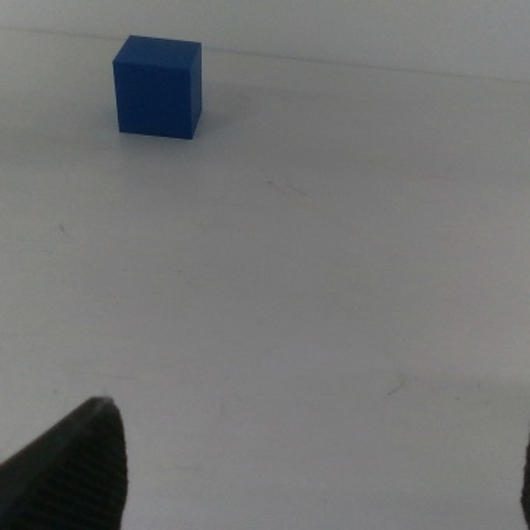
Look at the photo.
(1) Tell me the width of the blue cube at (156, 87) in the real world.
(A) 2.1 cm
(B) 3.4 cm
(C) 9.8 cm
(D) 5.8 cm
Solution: D
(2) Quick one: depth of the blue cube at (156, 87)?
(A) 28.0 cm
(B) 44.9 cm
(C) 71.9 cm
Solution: B
